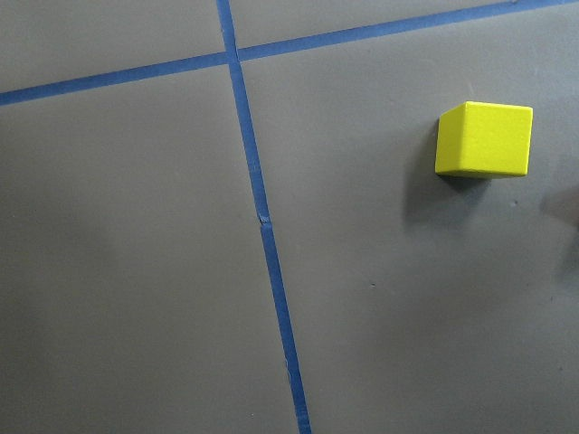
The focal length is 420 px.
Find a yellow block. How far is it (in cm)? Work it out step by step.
Location: (483, 136)
Opposite edges: (438, 136), (529, 144)
Span in pixels = sqrt((529 - 438)**2 + (144 - 136)**2) = 91 px
True span ~ 6.5 cm
Depth = focal length * true span / span in pixels = 420 * 6.5 / 91 = 30.0 cm
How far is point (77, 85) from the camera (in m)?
0.332
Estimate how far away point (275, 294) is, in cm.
34.2
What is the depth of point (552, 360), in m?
0.353
